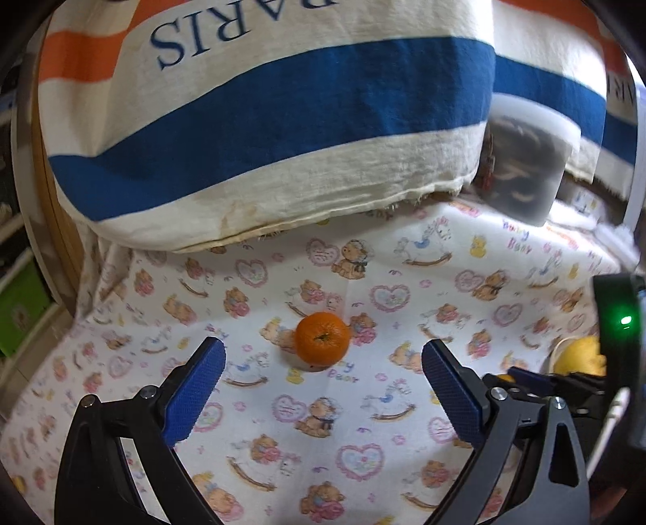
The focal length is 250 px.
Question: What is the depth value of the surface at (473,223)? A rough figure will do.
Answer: It's about 16 centimeters away.

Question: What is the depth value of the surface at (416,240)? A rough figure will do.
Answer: It's about 18 centimeters away.

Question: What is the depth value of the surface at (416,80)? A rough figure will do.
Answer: It's about 10 centimeters away.

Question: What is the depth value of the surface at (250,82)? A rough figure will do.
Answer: It's about 11 centimeters away.

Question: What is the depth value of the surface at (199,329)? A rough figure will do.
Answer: It's about 24 centimeters away.

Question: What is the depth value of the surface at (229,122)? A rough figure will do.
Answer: It's about 12 centimeters away.

